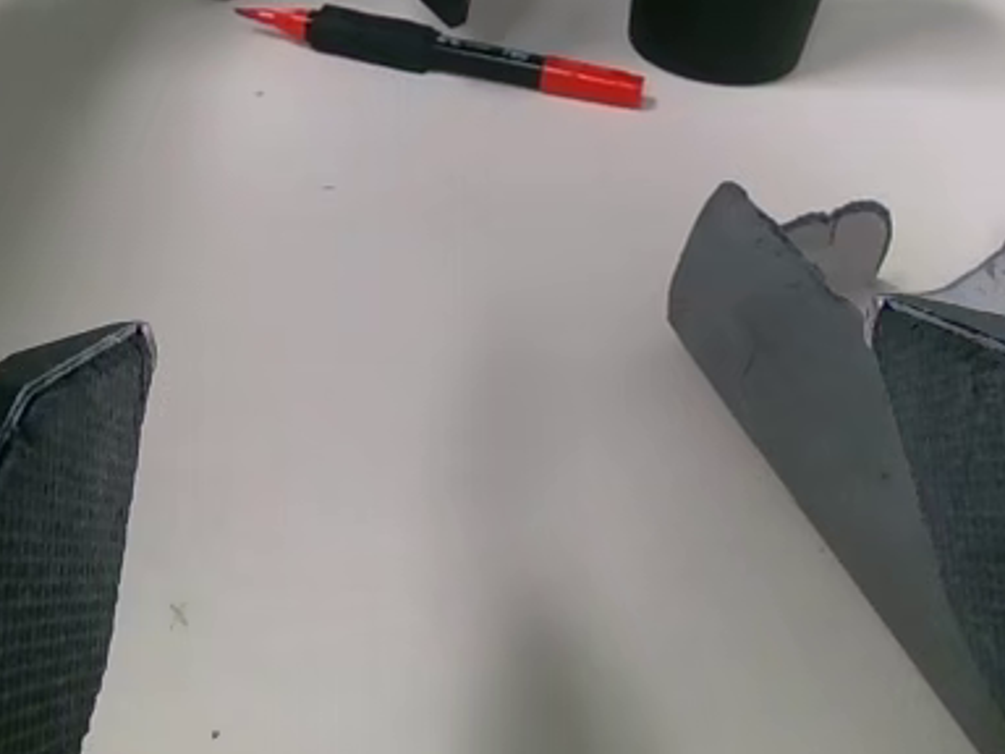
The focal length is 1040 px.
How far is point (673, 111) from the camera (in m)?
0.337
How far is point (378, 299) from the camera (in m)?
0.251
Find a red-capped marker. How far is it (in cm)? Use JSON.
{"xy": [336, 30], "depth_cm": 34.7}
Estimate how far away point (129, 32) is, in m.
0.369
